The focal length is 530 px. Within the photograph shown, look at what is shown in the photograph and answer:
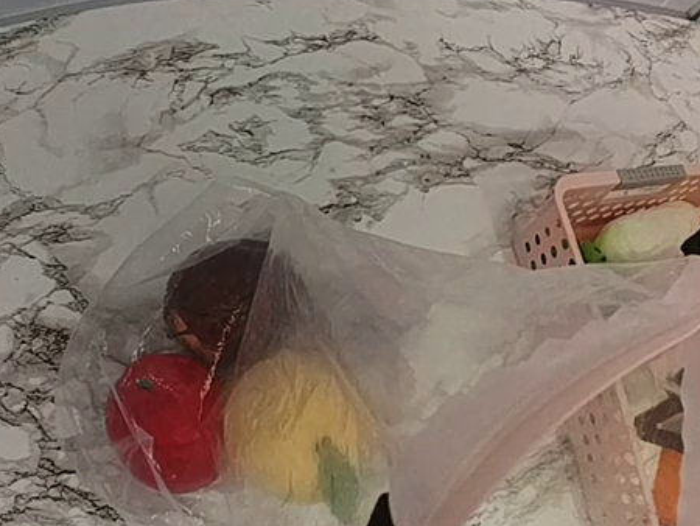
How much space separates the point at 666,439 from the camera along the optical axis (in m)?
0.267

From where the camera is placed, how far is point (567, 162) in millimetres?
436

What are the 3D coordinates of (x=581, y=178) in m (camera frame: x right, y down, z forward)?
(0.156, -0.057, 0.328)

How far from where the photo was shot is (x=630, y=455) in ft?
0.936

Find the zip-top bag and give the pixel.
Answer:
[548, 341]

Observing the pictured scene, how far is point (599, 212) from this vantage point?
1.243 feet

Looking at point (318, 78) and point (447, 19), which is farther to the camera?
point (447, 19)

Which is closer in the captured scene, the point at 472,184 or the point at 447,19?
the point at 472,184

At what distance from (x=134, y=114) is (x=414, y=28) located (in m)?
0.261

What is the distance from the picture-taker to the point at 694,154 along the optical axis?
485 millimetres

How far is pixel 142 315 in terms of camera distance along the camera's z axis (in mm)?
325

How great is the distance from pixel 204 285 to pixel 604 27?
522 mm

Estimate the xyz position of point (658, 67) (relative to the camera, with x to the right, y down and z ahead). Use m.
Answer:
(0.366, -0.233, 0.521)

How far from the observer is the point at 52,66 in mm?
367

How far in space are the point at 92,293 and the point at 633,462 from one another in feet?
1.205

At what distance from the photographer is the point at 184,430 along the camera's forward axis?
10.44 inches

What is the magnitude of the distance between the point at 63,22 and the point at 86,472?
360 millimetres

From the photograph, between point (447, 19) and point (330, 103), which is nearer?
point (330, 103)
